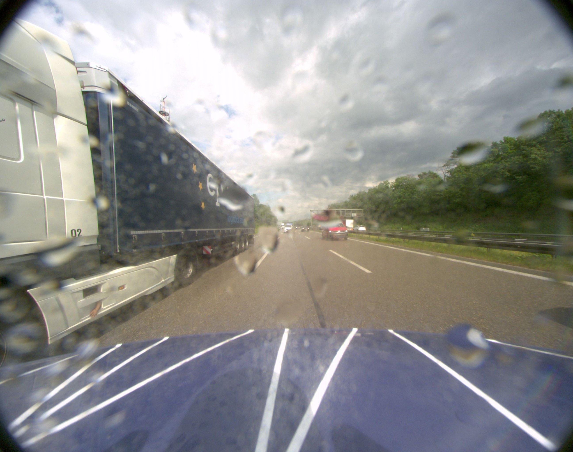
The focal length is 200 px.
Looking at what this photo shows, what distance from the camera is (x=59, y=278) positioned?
236cm

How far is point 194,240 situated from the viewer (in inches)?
223

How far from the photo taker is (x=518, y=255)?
315 inches

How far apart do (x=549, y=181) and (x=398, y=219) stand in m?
37.4

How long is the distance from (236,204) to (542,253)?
38.7 feet

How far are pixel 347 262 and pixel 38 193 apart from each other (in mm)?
8497

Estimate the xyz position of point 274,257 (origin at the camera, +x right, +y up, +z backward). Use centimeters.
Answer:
(-70, -158, -1099)

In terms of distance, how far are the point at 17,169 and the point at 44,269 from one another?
1.07m

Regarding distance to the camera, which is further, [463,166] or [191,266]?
[463,166]

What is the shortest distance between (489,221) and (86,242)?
163 feet

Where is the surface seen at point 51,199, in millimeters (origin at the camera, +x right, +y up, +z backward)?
(-2751, 336, -2341)

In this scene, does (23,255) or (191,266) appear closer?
(23,255)

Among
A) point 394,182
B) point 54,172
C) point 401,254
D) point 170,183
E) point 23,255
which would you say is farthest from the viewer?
point 394,182

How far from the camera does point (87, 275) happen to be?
2.67 meters

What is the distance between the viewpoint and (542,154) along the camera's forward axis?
28.6 meters

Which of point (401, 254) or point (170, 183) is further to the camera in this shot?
point (401, 254)

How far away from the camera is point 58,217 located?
2.40 m

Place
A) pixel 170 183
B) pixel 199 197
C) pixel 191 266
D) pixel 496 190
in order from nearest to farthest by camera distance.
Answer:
pixel 170 183 < pixel 191 266 < pixel 199 197 < pixel 496 190

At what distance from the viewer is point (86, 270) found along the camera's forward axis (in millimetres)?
2672

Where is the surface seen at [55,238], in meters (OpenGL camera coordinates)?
(-2.73, -0.12, -2.37)

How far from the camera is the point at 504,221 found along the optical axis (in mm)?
31956

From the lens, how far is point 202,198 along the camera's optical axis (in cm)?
653

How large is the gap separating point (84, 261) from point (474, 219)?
5240 centimetres
